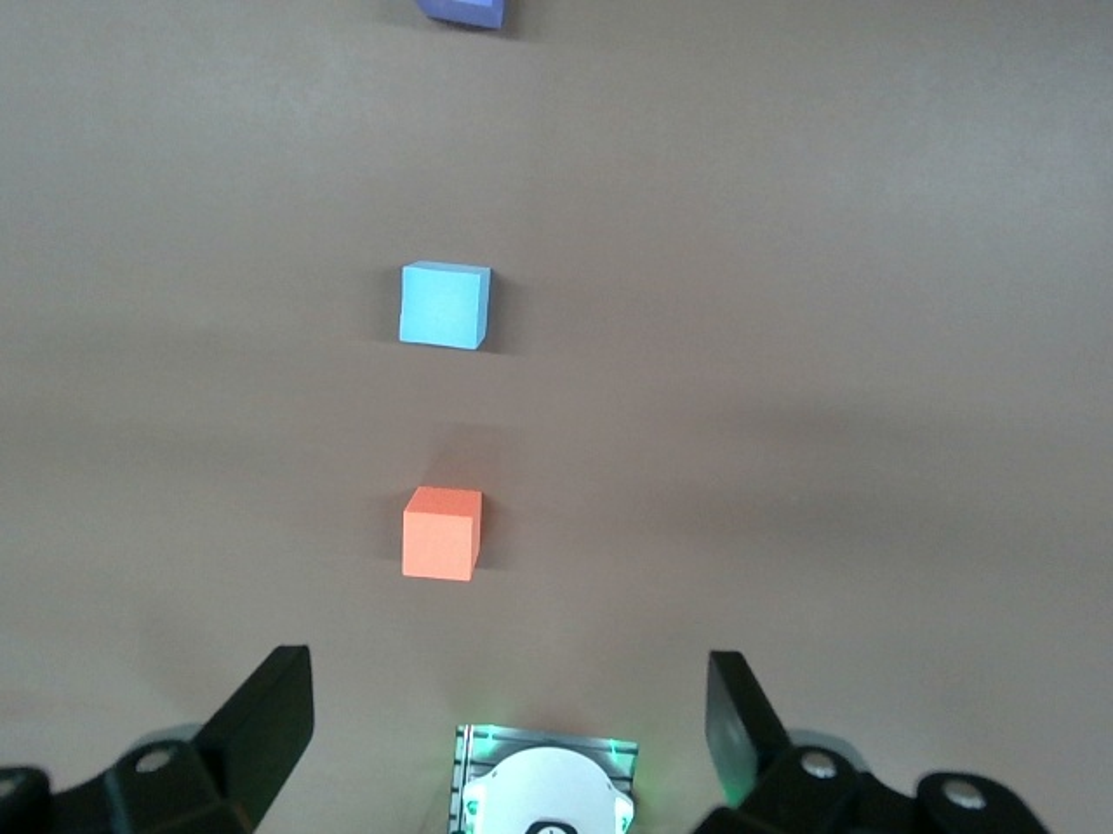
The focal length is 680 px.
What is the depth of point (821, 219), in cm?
55.5
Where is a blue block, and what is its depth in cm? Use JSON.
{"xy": [447, 304], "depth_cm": 52.4}
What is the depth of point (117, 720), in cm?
72.2
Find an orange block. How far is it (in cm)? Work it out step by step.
Location: (439, 532)
Edges: (438, 579), (444, 489)
Size in the image = √((444 - 438)² + (579 - 489)²) = 90 px
Actual size ≈ 8.1 cm
Distance from the camera = focal length × actual size / size in the image = 680 × 8.1 / 90 = 61.2 cm
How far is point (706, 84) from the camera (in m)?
0.526
